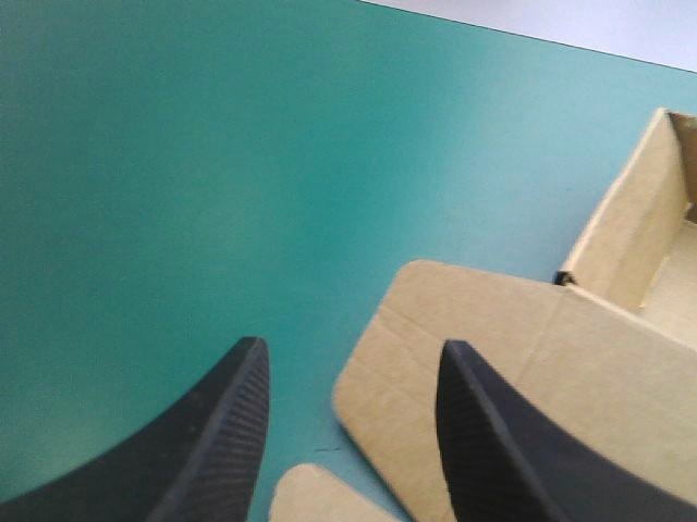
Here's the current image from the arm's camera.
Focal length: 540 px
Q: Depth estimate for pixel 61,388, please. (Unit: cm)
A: 40.9
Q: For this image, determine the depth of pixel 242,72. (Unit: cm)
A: 62.3
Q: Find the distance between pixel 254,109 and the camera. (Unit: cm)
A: 58.4
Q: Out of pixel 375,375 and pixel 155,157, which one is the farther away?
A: pixel 155,157
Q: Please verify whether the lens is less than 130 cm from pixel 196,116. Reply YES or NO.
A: YES
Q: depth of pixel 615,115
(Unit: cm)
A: 54.3
